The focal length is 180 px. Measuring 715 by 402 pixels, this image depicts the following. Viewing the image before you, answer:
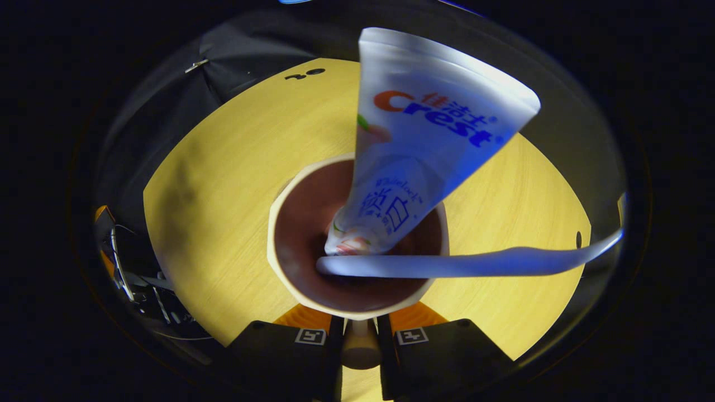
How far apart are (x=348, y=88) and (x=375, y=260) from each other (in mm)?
392

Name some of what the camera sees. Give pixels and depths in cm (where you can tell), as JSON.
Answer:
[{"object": "toothpaste tube", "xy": [424, 139]}, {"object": "toothbrush", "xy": [475, 262]}, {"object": "cup", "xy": [290, 190], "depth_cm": 8.4}]

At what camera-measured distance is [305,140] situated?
0.255 meters

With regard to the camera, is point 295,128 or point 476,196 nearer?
point 476,196

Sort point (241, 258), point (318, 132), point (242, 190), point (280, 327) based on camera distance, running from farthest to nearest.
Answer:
point (318, 132) → point (242, 190) → point (241, 258) → point (280, 327)

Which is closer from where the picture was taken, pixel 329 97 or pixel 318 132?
pixel 318 132

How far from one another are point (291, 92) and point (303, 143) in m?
0.210

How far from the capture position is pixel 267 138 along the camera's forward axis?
0.263 metres

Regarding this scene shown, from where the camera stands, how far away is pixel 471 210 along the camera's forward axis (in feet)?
0.675

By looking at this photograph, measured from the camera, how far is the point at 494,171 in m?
0.225

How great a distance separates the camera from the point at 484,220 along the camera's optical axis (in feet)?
0.654

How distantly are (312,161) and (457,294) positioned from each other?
277 millimetres

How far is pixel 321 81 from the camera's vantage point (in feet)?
1.080

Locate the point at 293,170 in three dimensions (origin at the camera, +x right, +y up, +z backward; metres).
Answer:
(-0.090, 0.058, -0.236)

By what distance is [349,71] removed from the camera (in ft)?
1.136

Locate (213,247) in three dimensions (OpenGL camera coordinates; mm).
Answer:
(-218, -70, -200)

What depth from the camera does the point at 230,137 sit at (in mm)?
276

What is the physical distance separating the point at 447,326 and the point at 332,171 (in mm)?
111
